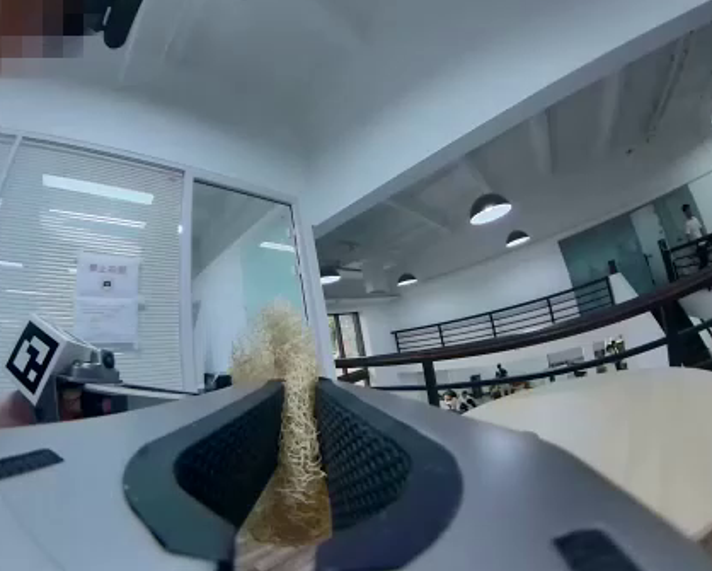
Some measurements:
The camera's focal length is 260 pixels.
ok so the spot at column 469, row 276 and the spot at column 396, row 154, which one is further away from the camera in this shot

the spot at column 469, row 276

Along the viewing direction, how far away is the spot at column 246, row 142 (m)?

1.52 m

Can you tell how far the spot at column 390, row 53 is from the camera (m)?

1.32 m

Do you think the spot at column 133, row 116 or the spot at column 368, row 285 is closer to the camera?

the spot at column 133, row 116

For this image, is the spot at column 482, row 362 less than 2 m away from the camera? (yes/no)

no

